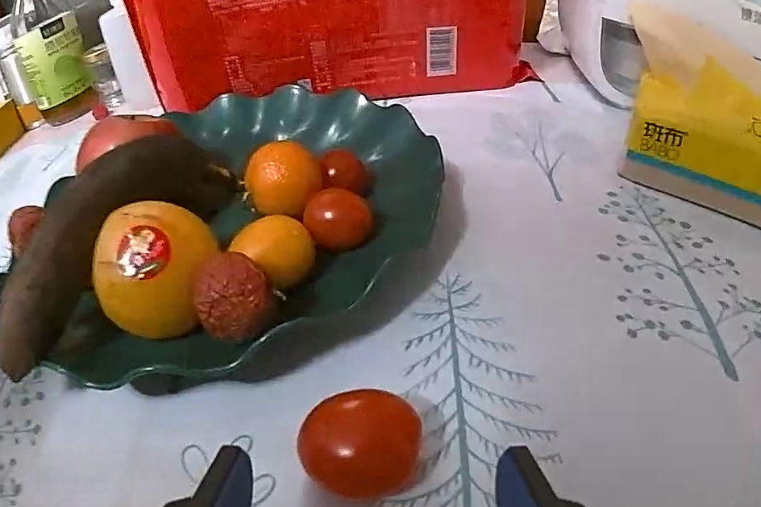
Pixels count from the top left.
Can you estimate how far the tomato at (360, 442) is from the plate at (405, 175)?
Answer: 0.154 m.
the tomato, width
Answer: 0.036 m.
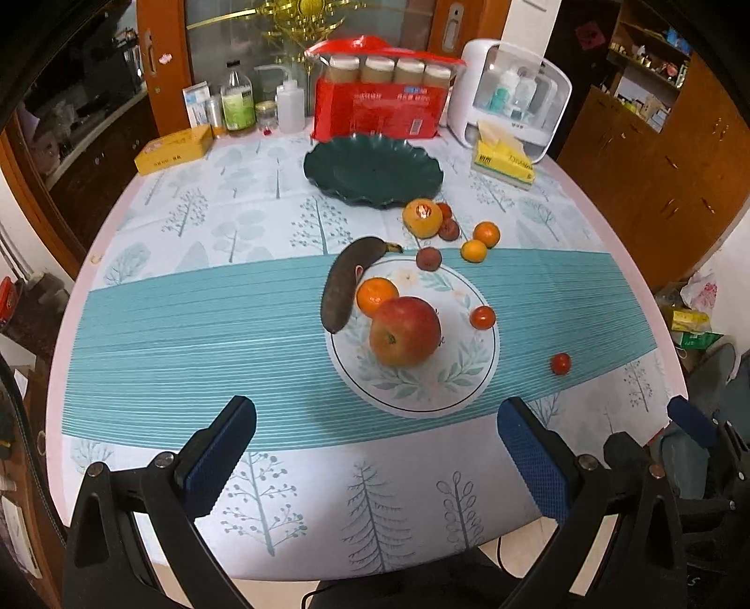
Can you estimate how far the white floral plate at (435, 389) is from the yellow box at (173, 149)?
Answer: 0.685 m.
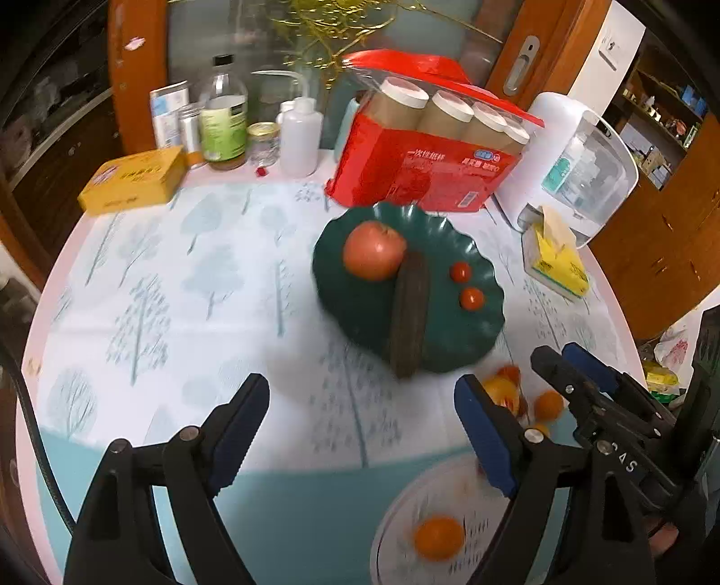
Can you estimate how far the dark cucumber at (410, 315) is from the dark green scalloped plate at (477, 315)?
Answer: 0.136 m.
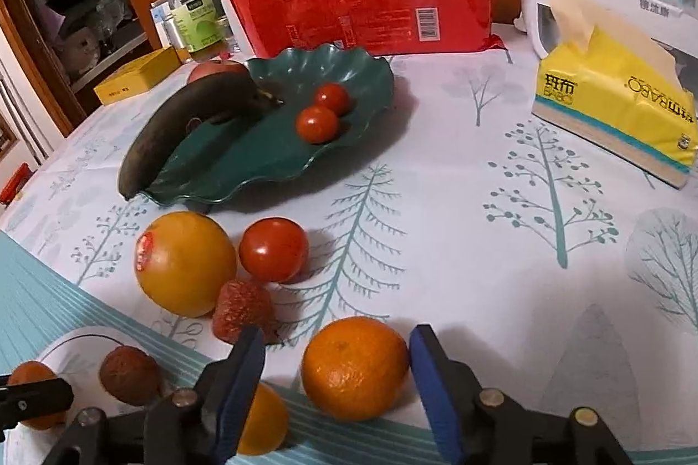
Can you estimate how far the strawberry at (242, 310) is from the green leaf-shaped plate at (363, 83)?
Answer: 0.225 m.
